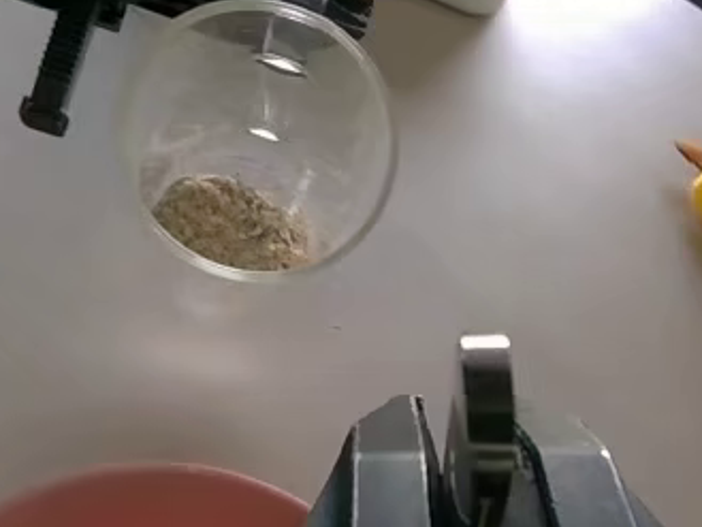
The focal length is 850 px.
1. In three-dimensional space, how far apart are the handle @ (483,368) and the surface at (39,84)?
About 207 millimeters.
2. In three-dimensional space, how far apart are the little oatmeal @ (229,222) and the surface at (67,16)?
About 104 millimeters.
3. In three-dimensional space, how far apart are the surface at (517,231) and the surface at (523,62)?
About 173 millimeters.
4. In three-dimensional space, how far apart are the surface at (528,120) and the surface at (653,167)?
About 77 millimeters.
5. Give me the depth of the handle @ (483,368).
About 74 millimeters.
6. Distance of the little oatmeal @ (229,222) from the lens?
About 331 millimeters.
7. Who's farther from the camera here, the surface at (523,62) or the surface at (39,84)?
The surface at (523,62).
